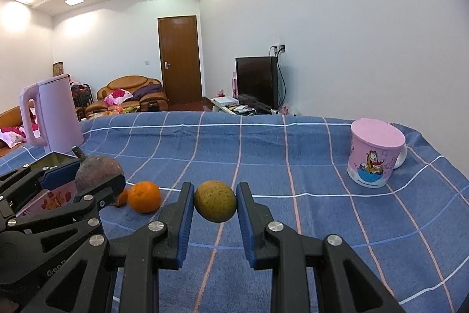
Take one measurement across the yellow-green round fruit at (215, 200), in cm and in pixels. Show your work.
Physical size ≈ 2.5 cm
Endpoints: (212, 222), (218, 180)
Apparent size = √((218 − 212)² + (222 − 180)²) = 42 px
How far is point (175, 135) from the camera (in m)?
0.425
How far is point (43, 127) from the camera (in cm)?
39.1
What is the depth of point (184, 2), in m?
3.764
